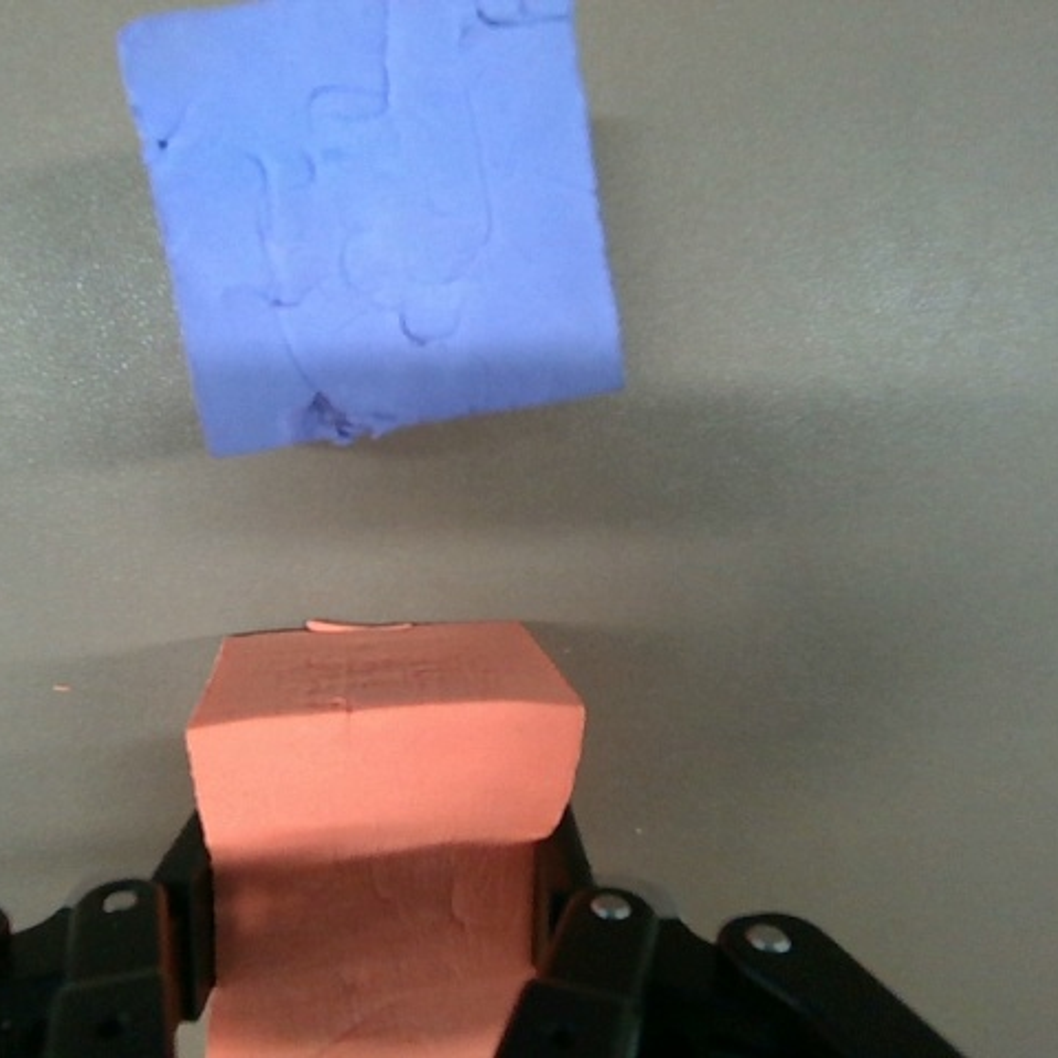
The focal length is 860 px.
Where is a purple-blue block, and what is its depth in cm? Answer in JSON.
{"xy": [373, 170], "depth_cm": 11.7}
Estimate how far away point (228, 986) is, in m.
0.133
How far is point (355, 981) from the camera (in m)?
0.135
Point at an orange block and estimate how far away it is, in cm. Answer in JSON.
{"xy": [382, 770], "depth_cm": 13.0}
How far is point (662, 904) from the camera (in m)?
0.203
